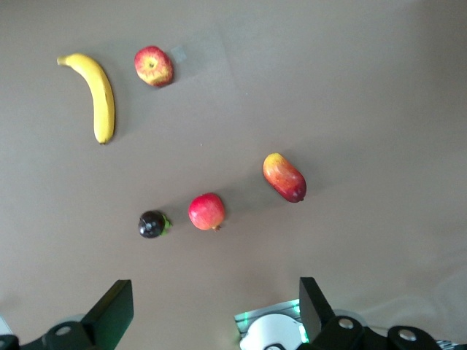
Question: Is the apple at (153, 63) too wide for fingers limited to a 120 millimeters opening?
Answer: No.

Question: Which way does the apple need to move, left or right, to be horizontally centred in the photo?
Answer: Right.

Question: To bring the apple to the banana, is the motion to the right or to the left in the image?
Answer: Left.

